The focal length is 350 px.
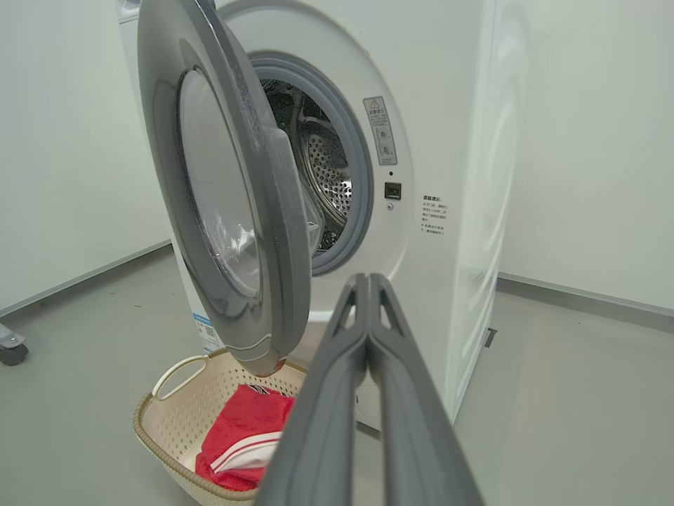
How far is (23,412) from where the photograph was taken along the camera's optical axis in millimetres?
688

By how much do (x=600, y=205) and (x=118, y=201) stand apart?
4.462 ft

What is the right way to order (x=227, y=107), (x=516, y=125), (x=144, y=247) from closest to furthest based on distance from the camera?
(x=227, y=107) < (x=516, y=125) < (x=144, y=247)

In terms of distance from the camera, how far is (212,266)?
578mm

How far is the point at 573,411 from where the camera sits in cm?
61.0

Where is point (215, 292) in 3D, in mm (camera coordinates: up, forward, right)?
(-63, 560, -194)

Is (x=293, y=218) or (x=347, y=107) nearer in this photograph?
(x=293, y=218)

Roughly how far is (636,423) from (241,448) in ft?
2.261

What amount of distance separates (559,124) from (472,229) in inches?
21.43

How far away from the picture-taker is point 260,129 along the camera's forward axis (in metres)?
0.250

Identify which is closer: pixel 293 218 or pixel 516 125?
pixel 293 218

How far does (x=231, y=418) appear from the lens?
19.45 inches

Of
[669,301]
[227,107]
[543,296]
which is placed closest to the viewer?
[227,107]

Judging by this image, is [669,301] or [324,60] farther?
[669,301]

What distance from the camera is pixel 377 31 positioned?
34.9cm

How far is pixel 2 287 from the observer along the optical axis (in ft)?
3.000

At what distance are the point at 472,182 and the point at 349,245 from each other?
0.182m

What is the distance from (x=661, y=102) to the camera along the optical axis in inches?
25.67

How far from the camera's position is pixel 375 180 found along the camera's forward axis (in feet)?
1.401

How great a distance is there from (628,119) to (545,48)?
0.738 feet

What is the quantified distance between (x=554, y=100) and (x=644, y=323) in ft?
2.037

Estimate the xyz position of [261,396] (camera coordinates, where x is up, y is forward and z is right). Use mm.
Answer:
(-210, 501, -112)

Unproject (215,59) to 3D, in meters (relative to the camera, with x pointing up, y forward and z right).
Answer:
(0.132, 0.250, -0.083)
